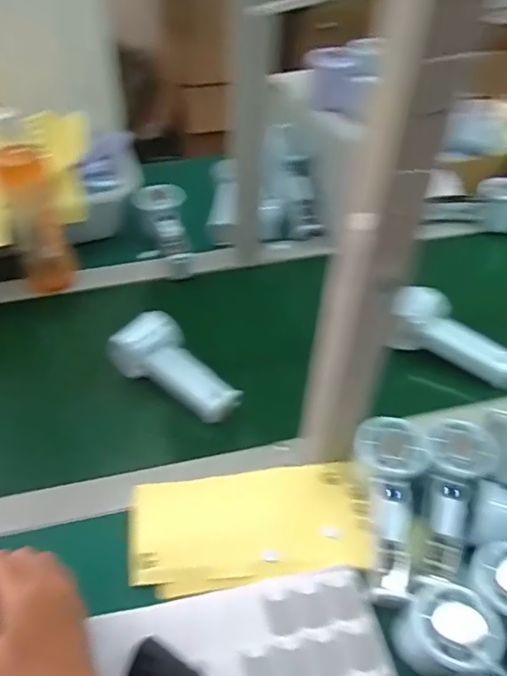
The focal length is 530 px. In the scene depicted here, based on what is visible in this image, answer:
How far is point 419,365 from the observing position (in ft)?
2.134

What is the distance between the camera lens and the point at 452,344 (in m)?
0.616

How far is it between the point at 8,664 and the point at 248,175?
631 millimetres

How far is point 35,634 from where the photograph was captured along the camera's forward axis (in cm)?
31.1

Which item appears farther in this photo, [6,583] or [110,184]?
[110,184]

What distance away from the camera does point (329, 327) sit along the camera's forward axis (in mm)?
426

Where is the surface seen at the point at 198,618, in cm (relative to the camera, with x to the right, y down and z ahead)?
(-4.4, 22.5, 40.2)

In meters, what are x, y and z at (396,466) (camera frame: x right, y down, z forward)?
(0.123, 0.112, 0.457)

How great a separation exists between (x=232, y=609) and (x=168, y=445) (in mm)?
580

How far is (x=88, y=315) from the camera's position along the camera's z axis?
78.9cm

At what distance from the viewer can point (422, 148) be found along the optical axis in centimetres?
31.1

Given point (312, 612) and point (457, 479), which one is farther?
point (457, 479)

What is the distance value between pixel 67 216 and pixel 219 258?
207 mm

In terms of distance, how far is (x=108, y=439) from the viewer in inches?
34.63

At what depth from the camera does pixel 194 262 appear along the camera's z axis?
28.18 inches

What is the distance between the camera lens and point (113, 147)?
840 mm

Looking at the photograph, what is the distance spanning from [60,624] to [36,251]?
0.460m

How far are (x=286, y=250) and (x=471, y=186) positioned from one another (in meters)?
0.272

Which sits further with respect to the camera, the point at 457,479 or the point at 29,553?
the point at 457,479

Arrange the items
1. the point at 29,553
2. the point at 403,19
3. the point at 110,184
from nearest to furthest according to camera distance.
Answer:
1. the point at 403,19
2. the point at 29,553
3. the point at 110,184

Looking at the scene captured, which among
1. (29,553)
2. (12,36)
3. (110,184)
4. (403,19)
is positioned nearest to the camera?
(403,19)

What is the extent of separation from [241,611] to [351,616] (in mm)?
87

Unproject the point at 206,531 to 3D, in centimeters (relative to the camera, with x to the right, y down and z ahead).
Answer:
(-4.5, 18.4, 48.4)
